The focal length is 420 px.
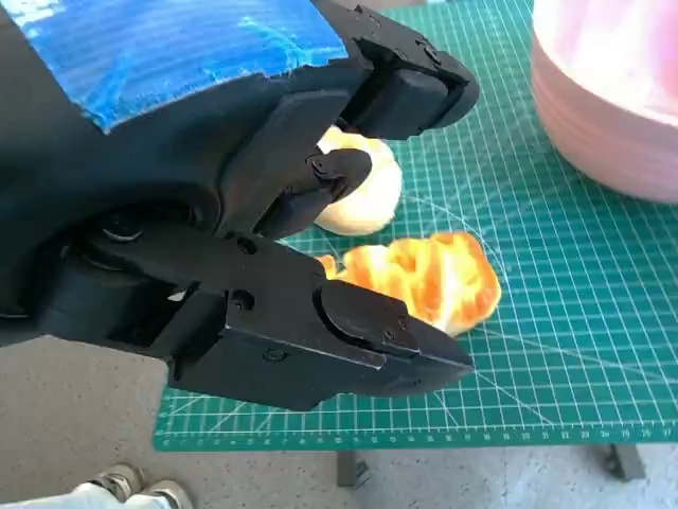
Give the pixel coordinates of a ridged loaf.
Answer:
(440, 277)

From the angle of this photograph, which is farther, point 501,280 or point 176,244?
point 501,280

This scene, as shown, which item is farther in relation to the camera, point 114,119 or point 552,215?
point 552,215

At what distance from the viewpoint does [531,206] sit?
0.28m

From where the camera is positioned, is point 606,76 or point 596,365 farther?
point 606,76

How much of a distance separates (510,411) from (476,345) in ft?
0.13

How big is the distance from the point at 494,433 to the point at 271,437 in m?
0.12

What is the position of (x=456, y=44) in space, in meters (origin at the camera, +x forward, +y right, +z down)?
(0.392, 0.112, -0.202)

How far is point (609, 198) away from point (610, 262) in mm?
52

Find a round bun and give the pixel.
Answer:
[366, 195]

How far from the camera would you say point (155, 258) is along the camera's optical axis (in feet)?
0.21

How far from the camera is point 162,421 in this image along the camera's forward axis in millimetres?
238

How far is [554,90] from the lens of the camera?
0.22 meters

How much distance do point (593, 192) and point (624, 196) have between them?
0.02m

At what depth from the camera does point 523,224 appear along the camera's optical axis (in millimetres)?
277

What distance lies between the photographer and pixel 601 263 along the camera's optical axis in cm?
25.4

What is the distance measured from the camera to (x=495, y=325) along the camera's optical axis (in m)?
0.24

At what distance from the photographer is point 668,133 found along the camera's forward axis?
0.19 m

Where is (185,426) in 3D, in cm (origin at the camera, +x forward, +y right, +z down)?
(23.5, -8.6, 9.6)
